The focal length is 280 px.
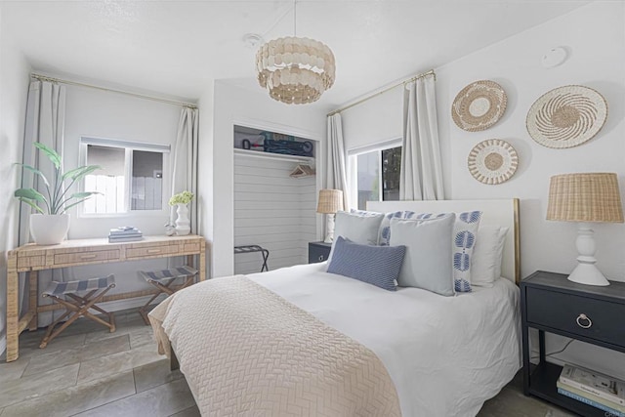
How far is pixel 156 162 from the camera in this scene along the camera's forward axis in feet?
11.8

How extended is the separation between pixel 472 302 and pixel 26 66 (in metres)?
4.27

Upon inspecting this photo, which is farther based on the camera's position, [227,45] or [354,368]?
[227,45]

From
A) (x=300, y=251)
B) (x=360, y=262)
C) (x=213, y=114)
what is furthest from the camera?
(x=300, y=251)

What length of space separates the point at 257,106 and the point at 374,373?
313cm

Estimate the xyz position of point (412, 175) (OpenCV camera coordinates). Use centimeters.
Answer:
(103, -34, 292)

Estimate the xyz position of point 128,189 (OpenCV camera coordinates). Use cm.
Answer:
(-223, -22, 342)

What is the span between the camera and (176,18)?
2.09m

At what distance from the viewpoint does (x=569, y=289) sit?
64.5 inches

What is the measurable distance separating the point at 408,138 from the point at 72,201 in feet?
12.0

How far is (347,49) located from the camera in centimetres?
251

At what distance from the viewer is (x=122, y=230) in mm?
2943

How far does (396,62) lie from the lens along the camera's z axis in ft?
9.01

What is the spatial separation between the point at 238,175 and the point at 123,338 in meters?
2.43

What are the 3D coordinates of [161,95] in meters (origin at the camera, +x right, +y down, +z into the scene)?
(-1.87, -1.40, 3.50)

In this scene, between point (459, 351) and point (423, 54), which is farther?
point (423, 54)

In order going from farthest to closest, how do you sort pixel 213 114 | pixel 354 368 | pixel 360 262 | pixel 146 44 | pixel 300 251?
pixel 300 251 → pixel 213 114 → pixel 146 44 → pixel 360 262 → pixel 354 368

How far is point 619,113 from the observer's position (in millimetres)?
1839

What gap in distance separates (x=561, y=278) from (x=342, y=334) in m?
1.68

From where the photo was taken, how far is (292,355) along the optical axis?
1029 millimetres

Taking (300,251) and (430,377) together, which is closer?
(430,377)

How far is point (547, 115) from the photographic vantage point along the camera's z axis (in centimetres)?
211

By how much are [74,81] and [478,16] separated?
153 inches
